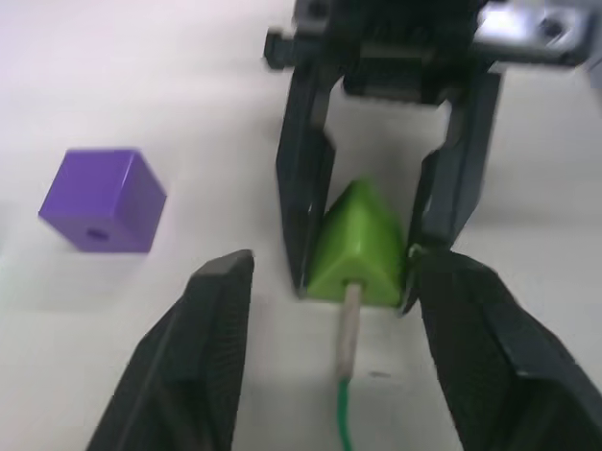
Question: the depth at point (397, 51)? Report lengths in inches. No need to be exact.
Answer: 4

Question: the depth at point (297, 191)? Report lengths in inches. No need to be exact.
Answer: 4

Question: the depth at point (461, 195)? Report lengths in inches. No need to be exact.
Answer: 4

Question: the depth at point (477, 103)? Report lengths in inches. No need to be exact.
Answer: 4

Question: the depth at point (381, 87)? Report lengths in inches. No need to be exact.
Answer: 5

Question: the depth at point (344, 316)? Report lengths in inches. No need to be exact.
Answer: 5

